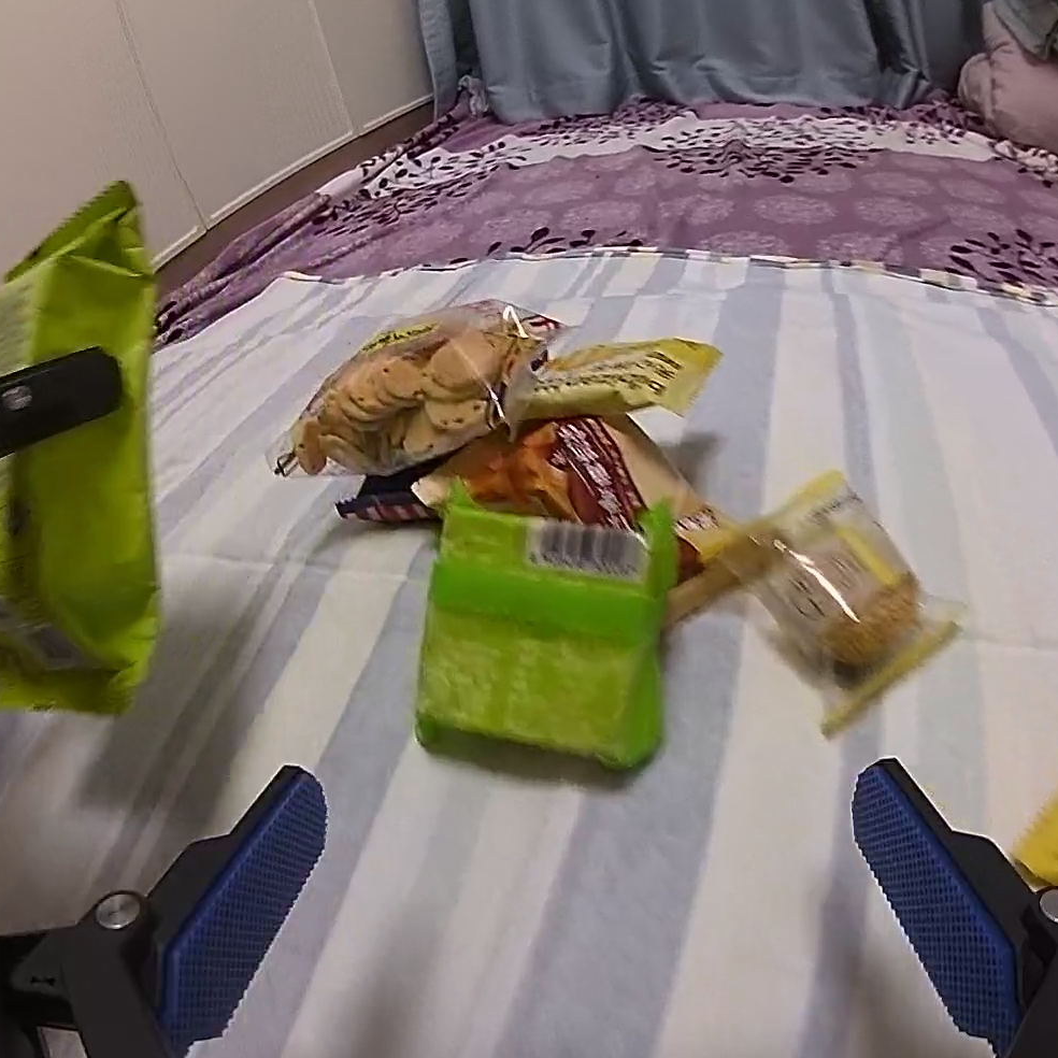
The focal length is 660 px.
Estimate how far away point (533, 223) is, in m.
0.716
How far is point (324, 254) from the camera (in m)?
0.799
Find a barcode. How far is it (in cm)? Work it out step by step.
Pixel: (612, 553)
Opposite edges: (529, 541), (646, 557)
Apparent span = sqrt((646 - 529)**2 + (557 - 541)**2) = 118 px
True span ~ 2.9 cm
Distance = focal length * true span / apparent span = 660 * 2.9 / 118 = 16.2 cm
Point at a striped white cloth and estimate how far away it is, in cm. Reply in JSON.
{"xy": [552, 1014], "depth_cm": 12.8}
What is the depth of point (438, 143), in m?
1.140
